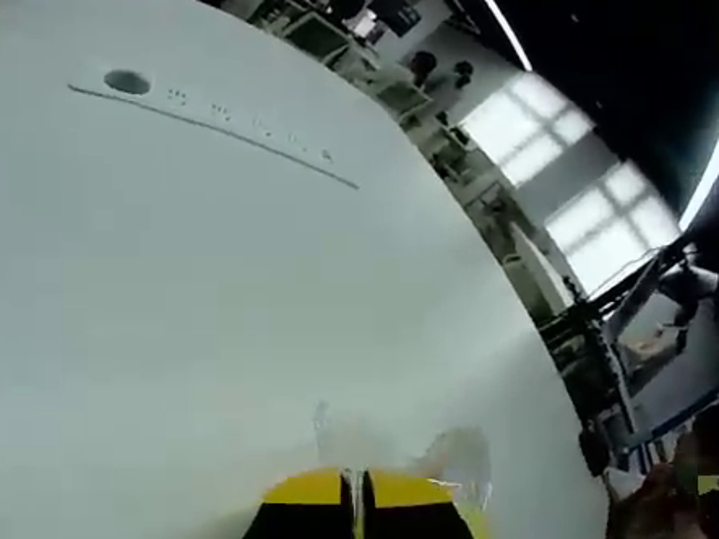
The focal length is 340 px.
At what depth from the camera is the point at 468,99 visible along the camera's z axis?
5016mm

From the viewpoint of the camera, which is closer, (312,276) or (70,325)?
(70,325)

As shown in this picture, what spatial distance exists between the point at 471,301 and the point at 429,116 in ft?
11.220

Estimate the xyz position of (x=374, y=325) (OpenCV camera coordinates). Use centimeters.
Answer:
(1.0, 3.7, 22.5)

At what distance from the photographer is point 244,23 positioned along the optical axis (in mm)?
587

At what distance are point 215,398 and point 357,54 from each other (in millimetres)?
3793

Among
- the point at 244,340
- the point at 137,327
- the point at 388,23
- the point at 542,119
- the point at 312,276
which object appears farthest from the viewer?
the point at 542,119

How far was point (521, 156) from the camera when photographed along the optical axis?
177.47 inches

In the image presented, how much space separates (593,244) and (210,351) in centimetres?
489.1

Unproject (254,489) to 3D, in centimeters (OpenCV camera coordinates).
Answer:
(-3.9, 8.0, 10.3)

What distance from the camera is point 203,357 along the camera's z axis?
12.5 centimetres

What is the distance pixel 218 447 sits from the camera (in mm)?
105

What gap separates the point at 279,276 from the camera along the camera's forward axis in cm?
18.8

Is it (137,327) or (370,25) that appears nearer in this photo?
(137,327)

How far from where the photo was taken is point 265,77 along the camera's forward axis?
0.404 m

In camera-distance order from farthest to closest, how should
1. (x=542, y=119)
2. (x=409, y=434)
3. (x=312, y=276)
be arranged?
(x=542, y=119) → (x=312, y=276) → (x=409, y=434)

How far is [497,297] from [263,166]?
0.404m

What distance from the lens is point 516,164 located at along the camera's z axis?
14.914ft

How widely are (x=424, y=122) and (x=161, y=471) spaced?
3836 mm

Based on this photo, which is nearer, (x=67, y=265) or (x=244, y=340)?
(x=67, y=265)

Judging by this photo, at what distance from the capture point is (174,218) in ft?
0.516

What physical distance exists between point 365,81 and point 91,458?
3.030m

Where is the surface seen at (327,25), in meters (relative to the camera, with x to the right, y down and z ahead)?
(-0.198, -1.604, 1.821)
